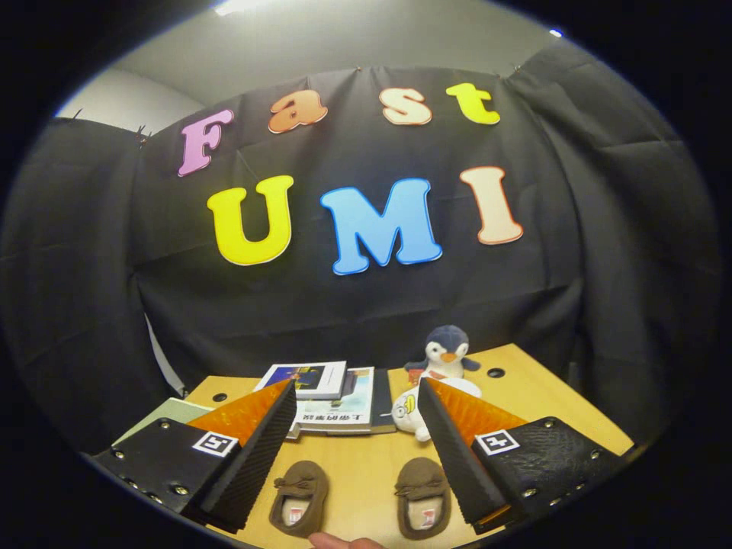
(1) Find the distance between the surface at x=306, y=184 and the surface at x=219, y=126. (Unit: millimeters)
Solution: Approx. 500 millimeters.
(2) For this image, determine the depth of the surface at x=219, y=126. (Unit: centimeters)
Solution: Approx. 62.2 centimeters.
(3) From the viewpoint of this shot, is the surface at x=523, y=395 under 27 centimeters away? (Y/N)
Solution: N.
